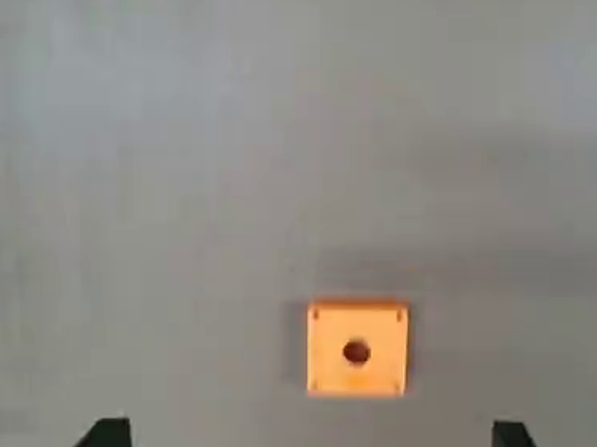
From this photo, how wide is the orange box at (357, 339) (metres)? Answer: 0.077 m
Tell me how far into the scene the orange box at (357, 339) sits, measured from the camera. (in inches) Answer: 19.1 in
